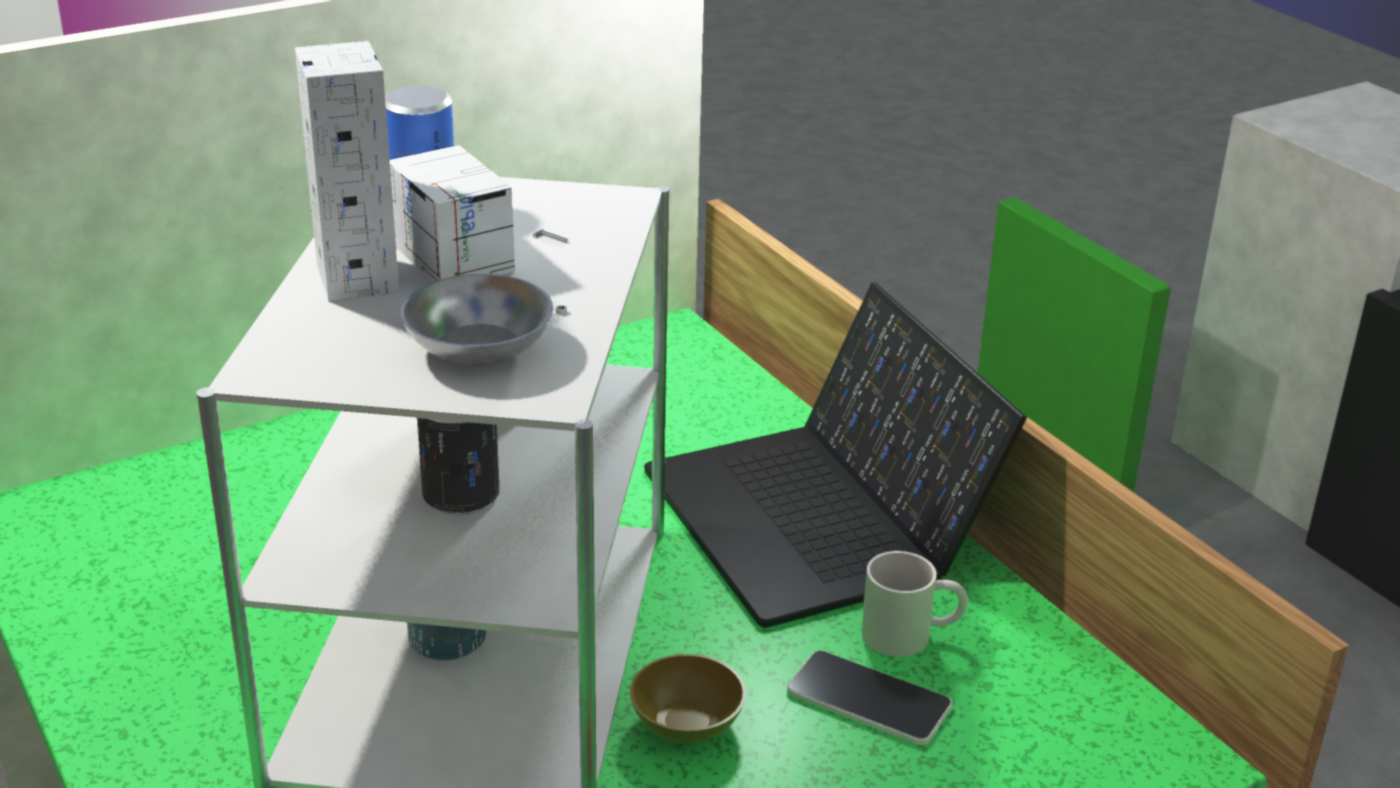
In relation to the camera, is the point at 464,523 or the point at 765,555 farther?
the point at 765,555

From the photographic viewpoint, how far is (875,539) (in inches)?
79.06

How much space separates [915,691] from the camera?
1.792 meters

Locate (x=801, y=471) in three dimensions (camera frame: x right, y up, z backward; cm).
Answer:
(12.2, -9.3, -212.4)

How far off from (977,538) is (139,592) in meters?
0.956

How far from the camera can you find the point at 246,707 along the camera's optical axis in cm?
160.9

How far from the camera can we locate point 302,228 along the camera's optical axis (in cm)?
212.1

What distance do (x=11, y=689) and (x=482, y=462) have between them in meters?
0.912

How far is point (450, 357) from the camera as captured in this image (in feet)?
4.787

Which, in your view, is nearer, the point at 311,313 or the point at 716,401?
the point at 311,313

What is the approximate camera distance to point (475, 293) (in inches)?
61.06

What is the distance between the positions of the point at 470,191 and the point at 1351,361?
236.1 centimetres

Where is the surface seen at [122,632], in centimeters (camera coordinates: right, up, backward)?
(-60.8, -25.1, -185.7)

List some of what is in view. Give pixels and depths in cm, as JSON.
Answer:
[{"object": "box", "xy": [452, 214], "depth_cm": 157.2}, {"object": "bowl", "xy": [477, 317], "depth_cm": 154.6}]

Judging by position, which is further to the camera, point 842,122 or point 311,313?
point 842,122

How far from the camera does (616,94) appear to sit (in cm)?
227.0

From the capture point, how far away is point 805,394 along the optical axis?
7.724 ft

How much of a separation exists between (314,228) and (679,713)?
23.43 inches
